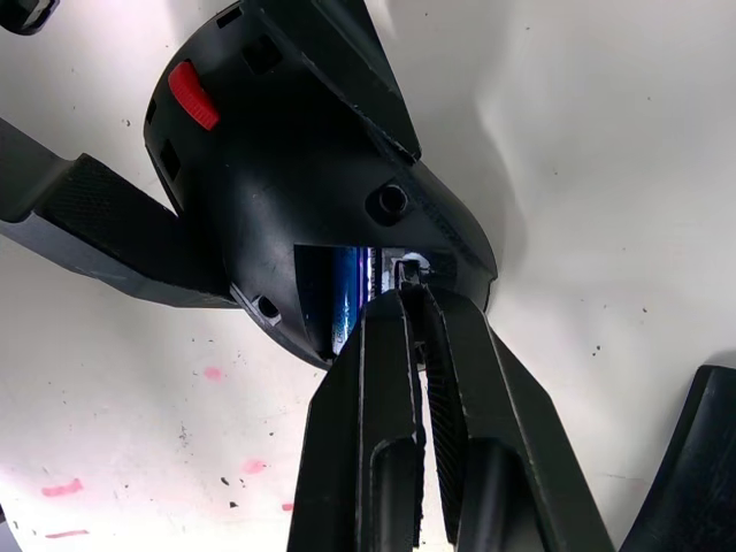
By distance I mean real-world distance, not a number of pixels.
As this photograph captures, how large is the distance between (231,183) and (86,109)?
0.079 meters

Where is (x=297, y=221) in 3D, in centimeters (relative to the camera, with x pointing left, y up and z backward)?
(1.6, 1.1, -10.0)

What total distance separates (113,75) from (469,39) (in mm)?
110

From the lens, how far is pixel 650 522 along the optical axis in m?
0.125

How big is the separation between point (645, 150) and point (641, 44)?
0.024 meters

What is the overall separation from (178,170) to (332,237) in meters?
0.047

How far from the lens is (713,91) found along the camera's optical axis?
4.06 inches

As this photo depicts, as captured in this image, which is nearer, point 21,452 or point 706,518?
point 706,518

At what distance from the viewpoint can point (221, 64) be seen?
10.5 centimetres

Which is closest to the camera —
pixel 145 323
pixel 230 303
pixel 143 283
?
pixel 143 283

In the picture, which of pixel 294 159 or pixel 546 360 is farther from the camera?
pixel 546 360

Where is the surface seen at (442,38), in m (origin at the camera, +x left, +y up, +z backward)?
(-0.019, 0.059, -0.115)

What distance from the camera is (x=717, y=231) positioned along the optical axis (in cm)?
10.9

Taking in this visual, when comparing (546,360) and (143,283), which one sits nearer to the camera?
(143,283)

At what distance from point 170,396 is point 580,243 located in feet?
0.497

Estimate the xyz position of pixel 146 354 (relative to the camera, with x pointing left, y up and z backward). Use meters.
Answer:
(0.083, -0.032, -0.168)

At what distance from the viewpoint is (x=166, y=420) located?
0.571 feet

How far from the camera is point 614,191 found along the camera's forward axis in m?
0.113

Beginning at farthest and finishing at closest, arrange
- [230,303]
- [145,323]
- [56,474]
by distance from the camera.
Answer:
[56,474] → [145,323] → [230,303]

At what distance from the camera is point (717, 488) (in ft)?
0.379

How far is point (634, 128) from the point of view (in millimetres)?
109

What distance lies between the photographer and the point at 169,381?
168mm

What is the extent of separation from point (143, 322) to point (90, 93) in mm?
79
